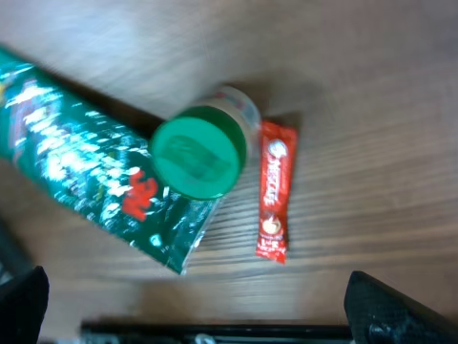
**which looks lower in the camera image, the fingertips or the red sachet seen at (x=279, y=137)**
the fingertips

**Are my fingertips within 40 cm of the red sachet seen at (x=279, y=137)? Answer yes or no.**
yes

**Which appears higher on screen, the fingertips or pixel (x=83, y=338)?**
the fingertips

